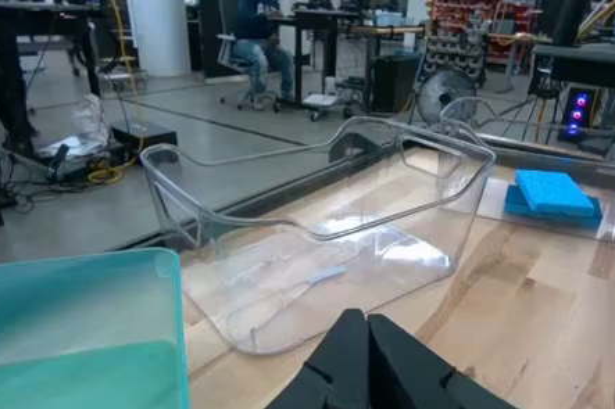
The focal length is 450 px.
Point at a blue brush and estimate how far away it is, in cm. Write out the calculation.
Pixel: (555, 196)
Endpoints: (523, 191), (585, 194)
Apparent size = √((585 − 523)² + (194 − 191)²) = 62 px
True size ≈ 6.7 cm
Distance from the camera = focal length × true size ÷ apparent size = 450 × 6.7 ÷ 62 = 48.6 cm
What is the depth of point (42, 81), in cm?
341.8
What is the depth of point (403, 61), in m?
2.650
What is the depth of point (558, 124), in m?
0.722
